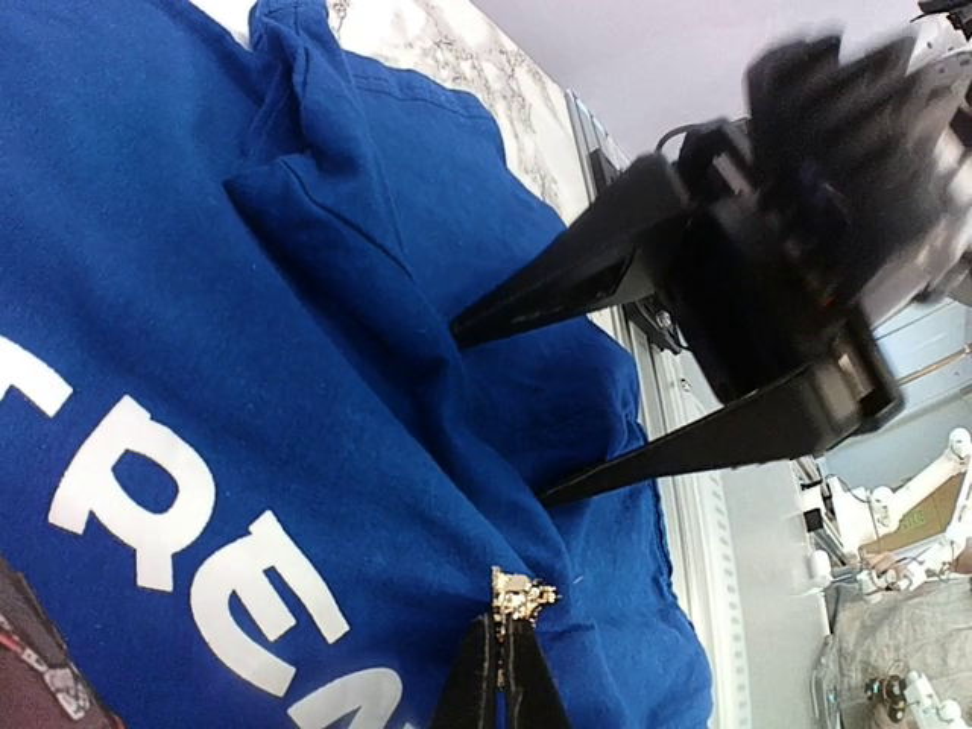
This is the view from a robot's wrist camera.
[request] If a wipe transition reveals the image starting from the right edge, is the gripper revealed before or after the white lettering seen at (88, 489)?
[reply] Before
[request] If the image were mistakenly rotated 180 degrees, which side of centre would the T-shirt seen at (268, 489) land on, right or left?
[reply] Right
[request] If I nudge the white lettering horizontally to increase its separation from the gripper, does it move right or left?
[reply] Left
